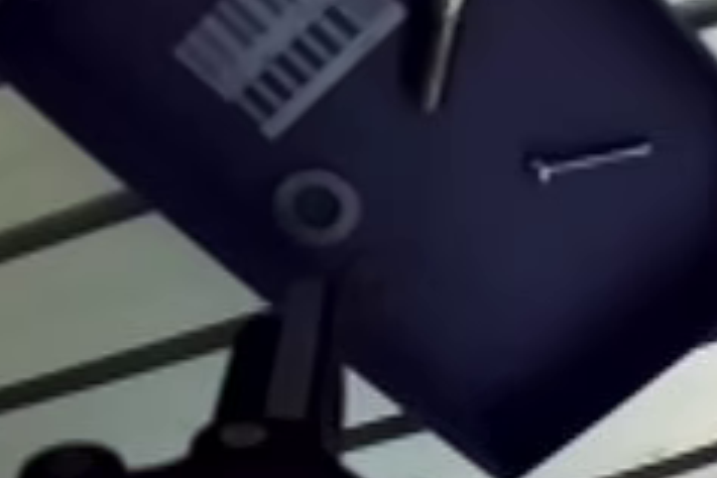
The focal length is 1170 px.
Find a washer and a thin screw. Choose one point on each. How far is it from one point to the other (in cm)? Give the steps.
Washer: at (322, 207), depth ≈ 31.3 cm
Thin screw: at (591, 161), depth ≈ 30.6 cm
Offset in the image plane ≈ 7.3 cm
Depth offset = 31.3 − 30.6 = 0.7 cm
Distance = √(offset in the image plane² + depth offset²) = √(7.3² + 0.7²) = 7.3 cm
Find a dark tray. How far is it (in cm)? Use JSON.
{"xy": [509, 337], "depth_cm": 33.4}
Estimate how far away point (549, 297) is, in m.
0.329
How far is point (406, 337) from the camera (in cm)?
33.2
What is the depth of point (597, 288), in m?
0.329
